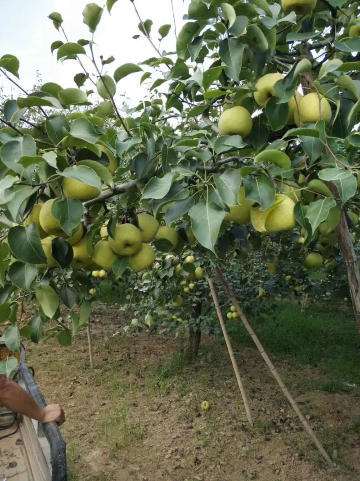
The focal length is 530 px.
<question>Need the camera-distance difference: the green pear near x=126, y=239 minus the green leaf near x=206, y=222. I need it in meters.</question>
<answer>about 0.193 meters</answer>
<question>Could you estimate how far the yellow pear near x=274, y=216 is from the camera (meters)?</question>
<answer>about 1.233 meters</answer>
<question>What distance is the spot at pixel x=341, y=180 from the camera at (meters)?</question>
<answer>about 1.101 meters</answer>
<question>what is distance between the yellow pear near x=274, y=216 and the green leaf near x=206, y=222
I need it in meters.</question>
<answer>about 0.205 meters</answer>
<question>Report the depth value at the spot at pixel x=23, y=101. I need it in meters.</question>
<answer>about 1.112 meters</answer>
<question>So how far away from us is the spot at pixel x=75, y=210 in this picture (meters)?</question>
<answer>about 1.105 meters</answer>
